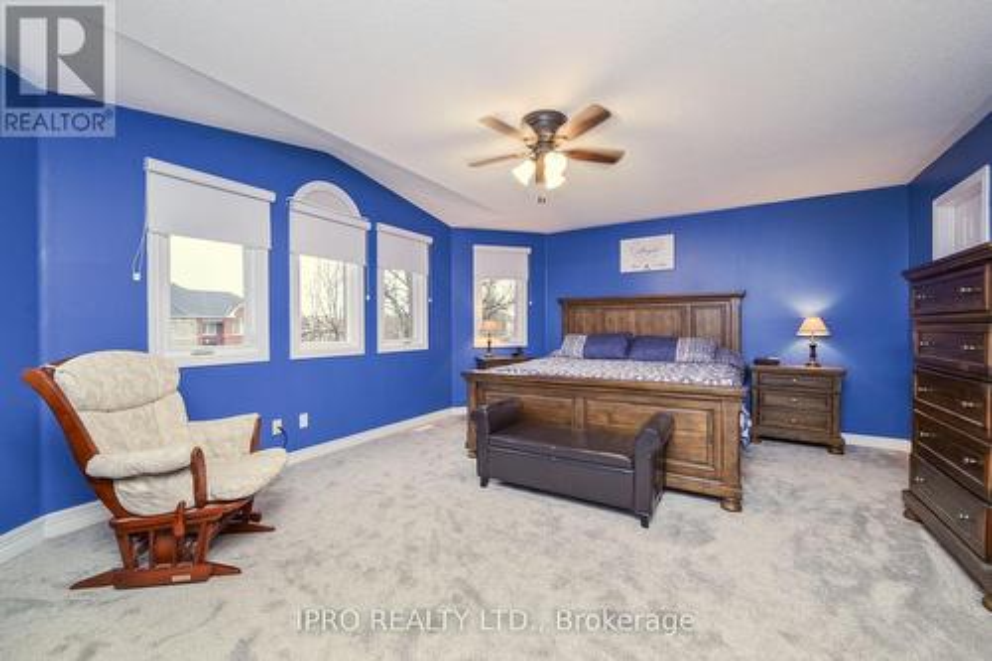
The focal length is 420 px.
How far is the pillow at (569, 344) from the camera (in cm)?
497.7
